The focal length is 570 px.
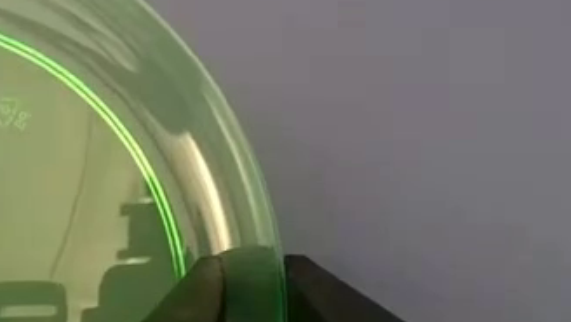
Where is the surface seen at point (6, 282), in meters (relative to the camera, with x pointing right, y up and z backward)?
(-0.060, -0.026, -0.112)

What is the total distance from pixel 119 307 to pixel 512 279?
0.078 metres

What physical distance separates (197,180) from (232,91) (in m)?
0.020

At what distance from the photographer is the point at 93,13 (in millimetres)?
115

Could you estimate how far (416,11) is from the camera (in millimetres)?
120

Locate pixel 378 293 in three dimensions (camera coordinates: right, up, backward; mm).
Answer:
(18, -27, -116)

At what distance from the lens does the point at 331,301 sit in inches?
3.38

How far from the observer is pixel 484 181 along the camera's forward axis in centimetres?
11.7

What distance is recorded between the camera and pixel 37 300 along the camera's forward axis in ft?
0.366

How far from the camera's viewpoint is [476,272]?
0.116 m

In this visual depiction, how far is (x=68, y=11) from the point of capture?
0.376 ft

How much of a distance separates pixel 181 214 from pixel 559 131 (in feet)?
0.246

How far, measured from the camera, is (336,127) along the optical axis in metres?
0.118

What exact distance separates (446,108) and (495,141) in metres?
0.011

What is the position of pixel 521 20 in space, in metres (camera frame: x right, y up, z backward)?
(0.045, 0.027, -0.120)

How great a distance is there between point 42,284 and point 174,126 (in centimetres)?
4.4

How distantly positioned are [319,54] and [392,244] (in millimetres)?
41

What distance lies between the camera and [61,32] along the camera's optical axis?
0.378 ft
